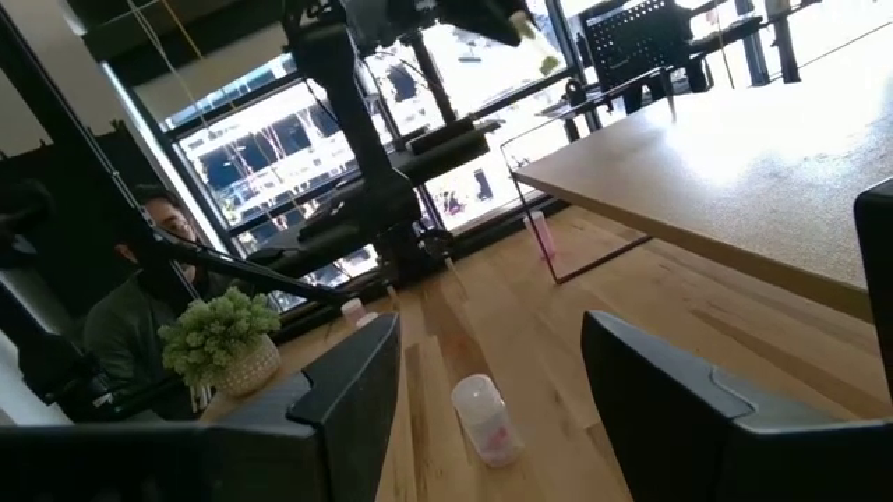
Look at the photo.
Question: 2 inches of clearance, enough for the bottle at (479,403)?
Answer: yes

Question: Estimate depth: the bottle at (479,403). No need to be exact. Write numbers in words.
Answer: twelve inches

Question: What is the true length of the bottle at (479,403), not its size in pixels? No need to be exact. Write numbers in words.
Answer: three inches

